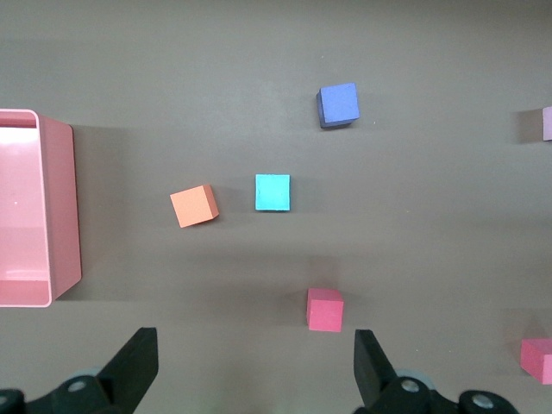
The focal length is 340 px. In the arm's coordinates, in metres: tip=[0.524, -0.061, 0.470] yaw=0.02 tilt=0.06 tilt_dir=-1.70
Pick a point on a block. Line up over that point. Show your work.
Block: pixel (194, 204)
Spot straight below the gripper: (275, 210)
Error right in the image ≈ -0.138 m
Error up in the image ≈ 0.012 m
Image right, in the arm's axes = (cos(yaw), sin(yaw)) = (cos(0.02), sin(0.02)) = (1.000, 0.020)
Image up, in the arm's axes = (-sin(yaw), cos(yaw)) = (-0.020, 1.000)
Move = error right * image right + error up * image up = -0.138 * (1.000, 0.020) + 0.012 * (-0.020, 1.000) = (-0.138, 0.009) m
Target = tip + move = (0.524, -0.061) + (-0.138, 0.009) = (0.386, -0.052) m
Distance to move = sqrt((-0.138)^2 + 0.009^2) = 0.138 m
Lined up before the move (within 0.02 m)? 0.138 >= 0.02, so no
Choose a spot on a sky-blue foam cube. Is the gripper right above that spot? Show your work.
Sky-blue foam cube: pixel (272, 185)
Spot straight below the gripper: (275, 210)
Error right in the image ≈ -0.003 m
Error up in the image ≈ 0.042 m
Image right, in the arm's axes = (cos(yaw), sin(yaw)) = (cos(0.02), sin(0.02)) = (1.000, 0.020)
Image up, in the arm's axes = (-sin(yaw), cos(yaw)) = (-0.020, 1.000)
Move = error right * image right + error up * image up = -0.003 * (1.000, 0.020) + 0.042 * (-0.020, 1.000) = (-0.004, 0.042) m
Target = tip + move = (0.524, -0.061) + (-0.004, 0.042) = (0.520, -0.019) m
Distance to move = sqrt((-0.004)^2 + 0.042^2) = 0.042 m
Lined up (within 0.02 m)? 0.042 >= 0.02, so no
